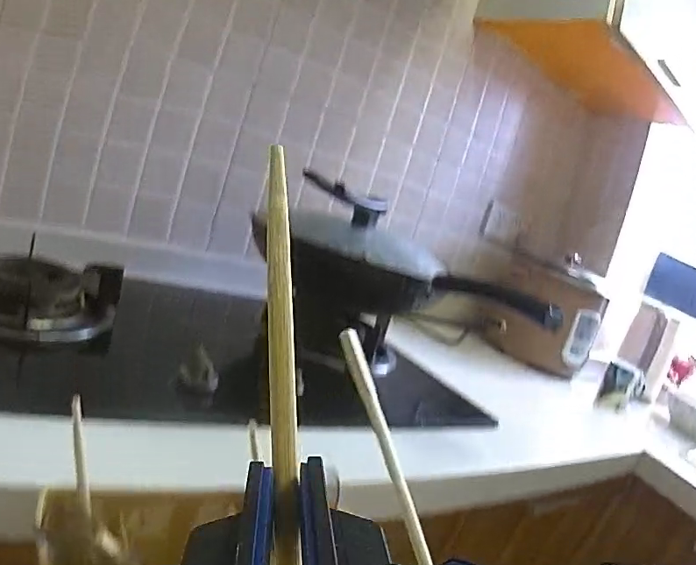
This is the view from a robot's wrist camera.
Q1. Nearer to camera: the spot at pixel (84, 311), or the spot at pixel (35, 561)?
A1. the spot at pixel (35, 561)

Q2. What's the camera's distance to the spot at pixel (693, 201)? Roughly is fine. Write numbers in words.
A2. fifty-four inches

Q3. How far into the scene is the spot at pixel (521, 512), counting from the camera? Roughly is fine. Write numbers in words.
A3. twenty-seven inches

